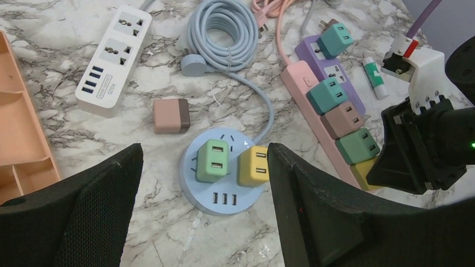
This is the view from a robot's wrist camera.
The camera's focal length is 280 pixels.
If someone meant to list the white power strip at pixel (x=115, y=59) and the round blue socket hub at pixel (x=220, y=197) from right to left but mistakenly went left to right, which would they name first, the round blue socket hub at pixel (x=220, y=197) or the white power strip at pixel (x=115, y=59)? The white power strip
If columns are counted from the image's left edge, is the green plug at pixel (x=212, y=159)'s column number minus the white power strip at pixel (x=115, y=59)'s negative or positive? Positive
In pixel coordinates where y counts downward from the top row, which of the loose pink plug at pixel (x=170, y=116) or the round blue socket hub at pixel (x=220, y=197) has the larger y value? The round blue socket hub
In a mirrored copy of the camera image, which side of the loose pink plug at pixel (x=170, y=116) would the yellow plug at pixel (x=253, y=165) appear on: right or left? Left
